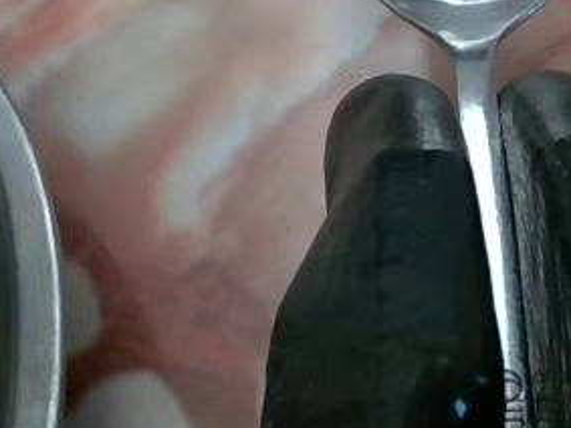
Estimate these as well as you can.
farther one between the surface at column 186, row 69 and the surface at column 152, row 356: The surface at column 186, row 69.
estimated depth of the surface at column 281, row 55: 16.8 cm.
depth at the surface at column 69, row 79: 17.2 cm.
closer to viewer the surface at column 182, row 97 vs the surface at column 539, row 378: The surface at column 539, row 378.
